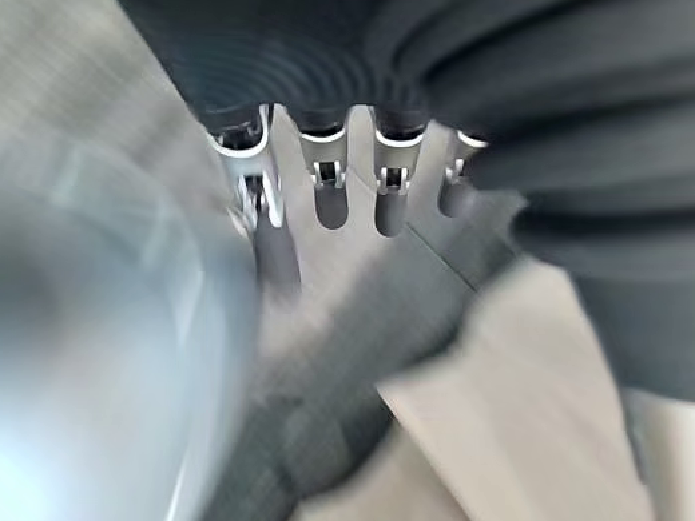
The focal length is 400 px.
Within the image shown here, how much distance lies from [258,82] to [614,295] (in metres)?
0.074

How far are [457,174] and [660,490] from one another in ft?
0.362

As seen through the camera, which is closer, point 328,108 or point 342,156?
point 328,108

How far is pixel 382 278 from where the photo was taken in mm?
603

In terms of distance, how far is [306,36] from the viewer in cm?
6.9

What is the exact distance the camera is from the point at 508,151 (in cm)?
6.1

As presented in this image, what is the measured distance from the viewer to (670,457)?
0.066 metres

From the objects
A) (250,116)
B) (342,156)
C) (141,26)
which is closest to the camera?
(141,26)

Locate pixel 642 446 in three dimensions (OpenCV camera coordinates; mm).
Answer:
(51, 33, 71)

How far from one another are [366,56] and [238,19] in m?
0.022

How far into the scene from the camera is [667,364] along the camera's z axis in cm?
6.0

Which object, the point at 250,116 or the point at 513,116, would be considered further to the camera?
the point at 250,116

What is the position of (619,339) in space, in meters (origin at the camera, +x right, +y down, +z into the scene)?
(0.043, 0.013, 0.065)

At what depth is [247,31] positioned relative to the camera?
0.228 ft

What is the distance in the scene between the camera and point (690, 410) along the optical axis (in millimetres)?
61

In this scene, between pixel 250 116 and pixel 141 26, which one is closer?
pixel 141 26

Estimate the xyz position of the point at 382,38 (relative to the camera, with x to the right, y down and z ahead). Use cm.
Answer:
(0.6, -3.5, 6.3)

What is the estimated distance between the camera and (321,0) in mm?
61

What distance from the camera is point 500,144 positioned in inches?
2.48

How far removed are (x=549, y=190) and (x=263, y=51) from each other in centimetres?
5.5

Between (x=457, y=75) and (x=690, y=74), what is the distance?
0.028m

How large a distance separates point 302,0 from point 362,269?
0.544 metres

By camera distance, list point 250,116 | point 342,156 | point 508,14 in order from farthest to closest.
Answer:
point 342,156 → point 250,116 → point 508,14
